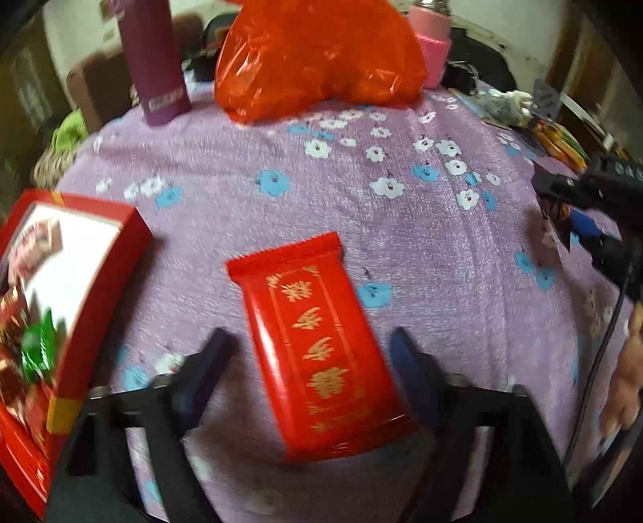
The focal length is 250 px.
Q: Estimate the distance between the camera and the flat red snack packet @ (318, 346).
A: 10.7 cm
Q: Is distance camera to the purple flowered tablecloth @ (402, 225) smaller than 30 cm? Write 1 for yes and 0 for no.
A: 1
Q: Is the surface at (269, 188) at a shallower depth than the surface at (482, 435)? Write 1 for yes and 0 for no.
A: 0
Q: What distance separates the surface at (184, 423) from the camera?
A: 5.9 cm
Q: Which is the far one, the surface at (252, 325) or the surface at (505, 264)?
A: the surface at (505, 264)
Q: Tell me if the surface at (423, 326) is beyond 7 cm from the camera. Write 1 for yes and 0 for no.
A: 1
